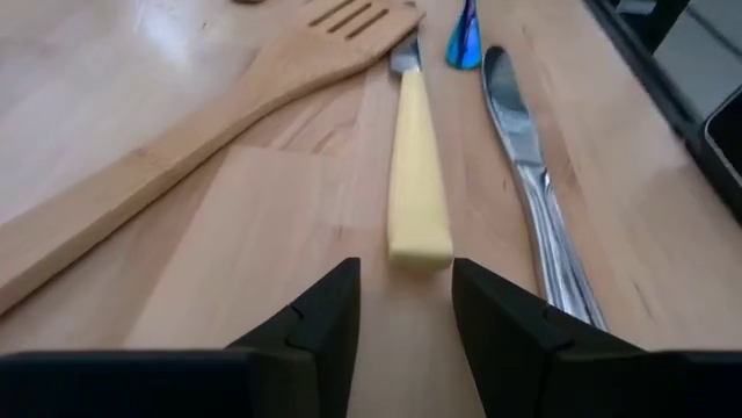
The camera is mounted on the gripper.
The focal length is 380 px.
Per the wrist feed, pointing the jaws at the silver blade at pixel (x=508, y=110) needs a move up.
From the end effector fingertips to the yellow-cream handle it is 1.4cm.
The straight-line distance between the gripper tips and the knife at pixel (x=565, y=286) is 4.7cm.
Centering the tool tip on the silver blade at pixel (x=508, y=110) calls for a sideways translation of 5.1cm right.
